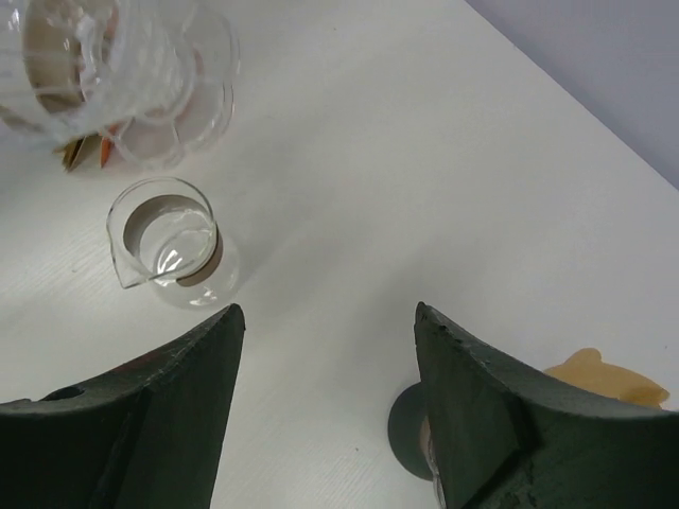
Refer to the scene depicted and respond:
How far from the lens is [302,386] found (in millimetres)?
397

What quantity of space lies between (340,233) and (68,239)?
0.269m

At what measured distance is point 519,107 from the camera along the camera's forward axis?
514 millimetres

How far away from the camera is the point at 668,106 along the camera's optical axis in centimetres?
46.8

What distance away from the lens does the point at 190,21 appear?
485 millimetres

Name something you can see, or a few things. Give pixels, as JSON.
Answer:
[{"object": "small glass jug", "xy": [170, 249]}]

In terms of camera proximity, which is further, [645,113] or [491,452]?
[645,113]

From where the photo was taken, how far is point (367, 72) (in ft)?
1.635

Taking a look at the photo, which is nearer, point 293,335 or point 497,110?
point 293,335

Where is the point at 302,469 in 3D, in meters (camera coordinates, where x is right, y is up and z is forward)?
(-0.033, -0.193, 0.378)

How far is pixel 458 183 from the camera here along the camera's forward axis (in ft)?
1.558

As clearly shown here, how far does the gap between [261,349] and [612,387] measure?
0.289 m

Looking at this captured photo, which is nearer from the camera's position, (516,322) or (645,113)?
(516,322)

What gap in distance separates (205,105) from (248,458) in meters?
0.368

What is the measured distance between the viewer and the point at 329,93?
0.484m

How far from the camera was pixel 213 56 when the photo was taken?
0.476 metres

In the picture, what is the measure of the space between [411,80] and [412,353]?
325mm

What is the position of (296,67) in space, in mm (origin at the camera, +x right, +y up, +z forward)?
(-50, 225, 487)
